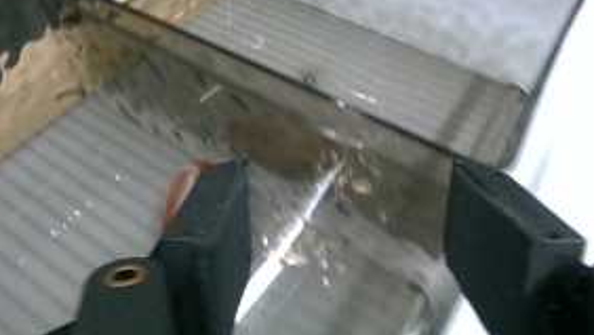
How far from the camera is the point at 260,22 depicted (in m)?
0.34

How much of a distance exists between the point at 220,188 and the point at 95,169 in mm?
196

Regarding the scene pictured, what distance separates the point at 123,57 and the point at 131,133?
5.0 centimetres

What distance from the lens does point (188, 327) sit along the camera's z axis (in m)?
0.07

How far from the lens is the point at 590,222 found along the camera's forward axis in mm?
243

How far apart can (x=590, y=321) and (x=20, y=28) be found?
287 millimetres

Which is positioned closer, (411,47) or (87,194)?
(87,194)

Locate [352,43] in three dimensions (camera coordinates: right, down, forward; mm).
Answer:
(41, -91, 331)

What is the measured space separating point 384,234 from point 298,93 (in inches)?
3.27

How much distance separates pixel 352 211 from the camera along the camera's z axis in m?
0.22

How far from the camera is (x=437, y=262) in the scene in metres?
0.22

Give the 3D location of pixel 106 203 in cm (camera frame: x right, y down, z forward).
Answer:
(-10.1, 1.9, 24.5)

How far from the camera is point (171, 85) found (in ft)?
0.76

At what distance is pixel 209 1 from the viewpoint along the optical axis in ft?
1.18

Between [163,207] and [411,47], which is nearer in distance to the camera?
[163,207]

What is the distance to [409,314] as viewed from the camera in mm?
210

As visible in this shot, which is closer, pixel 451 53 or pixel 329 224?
pixel 329 224
